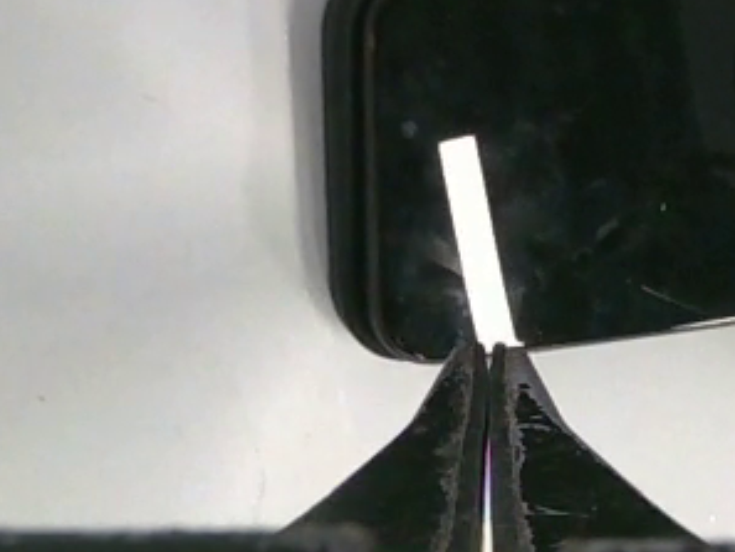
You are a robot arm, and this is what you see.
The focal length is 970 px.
**what depth is the point at (x=283, y=439) at
Measure in centimeters.**
18.9 centimetres

**what depth is the point at (x=681, y=105) at
Measure in centimeters.**
18.9 centimetres

**what depth is the point at (x=320, y=493) at
Measure in centimeters.**
19.4 centimetres

**what depth is the point at (x=211, y=271) at
Measure in centimeters.**
17.7 centimetres

**what depth is the point at (x=528, y=429) at
Measure in centimeters.**
10.6 centimetres

**what depth is the point at (x=679, y=268) at
Measure in centimeters.**
20.0 centimetres

**Distance, the point at (x=681, y=105) to the point at (x=679, y=268) in centimeters?**
3.5 centimetres

